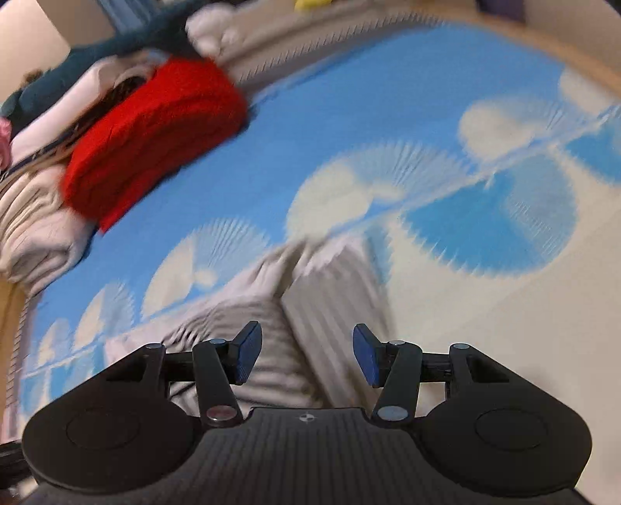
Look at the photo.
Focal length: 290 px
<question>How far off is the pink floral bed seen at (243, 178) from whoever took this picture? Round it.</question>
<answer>I don't see any pink floral bed in this image.</answer>
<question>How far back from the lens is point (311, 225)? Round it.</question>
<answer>About 39 centimetres from the camera.</answer>
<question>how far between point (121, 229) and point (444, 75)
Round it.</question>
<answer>Best guess: 87 centimetres.</answer>
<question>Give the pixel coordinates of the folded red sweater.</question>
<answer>(155, 136)</answer>
